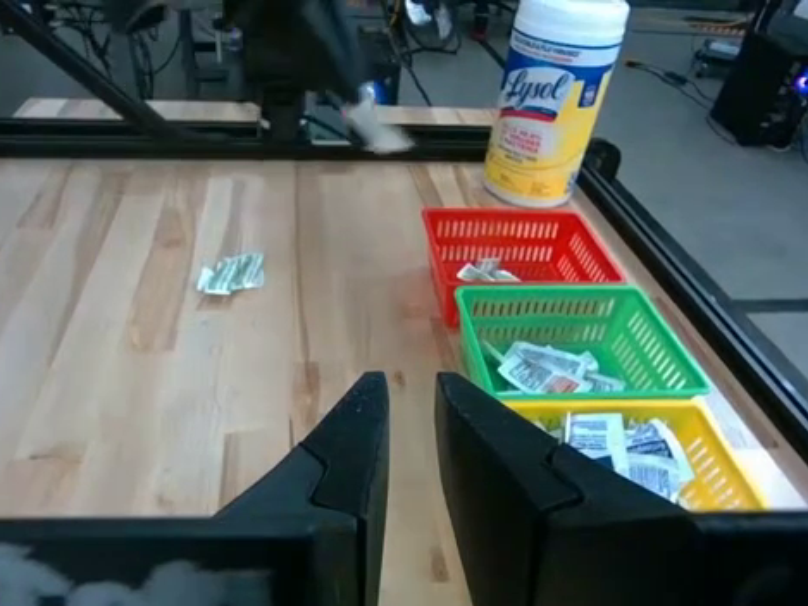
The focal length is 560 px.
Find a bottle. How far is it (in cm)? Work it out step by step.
Pixel: (567, 33)
Opposite edges: (502, 86), (597, 109)
Apparent span = √((597 - 502)² + (109 - 86)²) = 98 px
True span ≈ 10.1 cm
Distance = focal length × true span / apparent span = 560 × 10.1 / 98 = 57.7 cm
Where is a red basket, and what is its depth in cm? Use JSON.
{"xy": [543, 243], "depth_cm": 54.4}
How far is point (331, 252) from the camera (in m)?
0.55
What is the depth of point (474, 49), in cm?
375.8
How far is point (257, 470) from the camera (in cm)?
35.9
